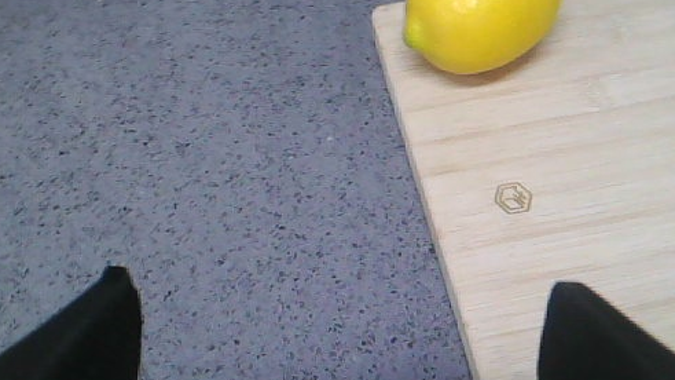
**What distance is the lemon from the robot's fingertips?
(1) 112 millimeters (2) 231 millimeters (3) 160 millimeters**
2

